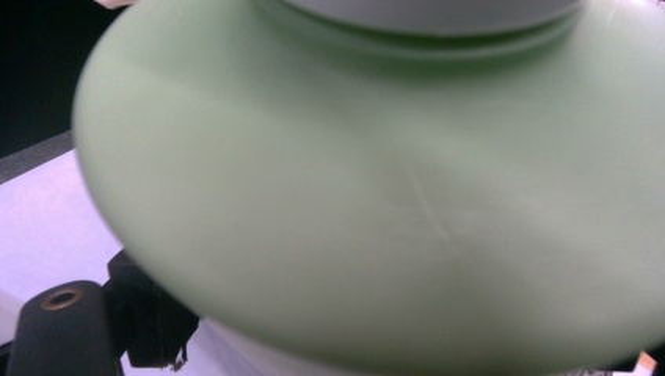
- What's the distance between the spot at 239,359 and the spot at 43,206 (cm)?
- approx. 26.4 centimeters
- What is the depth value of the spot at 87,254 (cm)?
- approx. 31.4 centimeters
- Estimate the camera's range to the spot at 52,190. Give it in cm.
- approx. 35.9 centimeters
